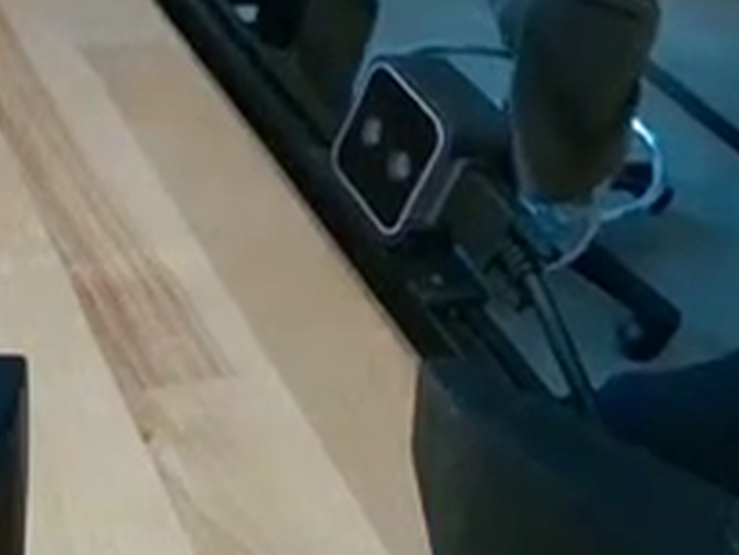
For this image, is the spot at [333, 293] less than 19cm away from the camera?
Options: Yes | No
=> No
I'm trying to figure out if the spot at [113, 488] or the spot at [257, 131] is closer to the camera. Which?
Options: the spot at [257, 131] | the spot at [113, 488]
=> the spot at [113, 488]
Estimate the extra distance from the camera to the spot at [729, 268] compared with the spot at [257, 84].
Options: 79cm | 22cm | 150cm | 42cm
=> 150cm
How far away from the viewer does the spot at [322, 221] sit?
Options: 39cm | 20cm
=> 39cm
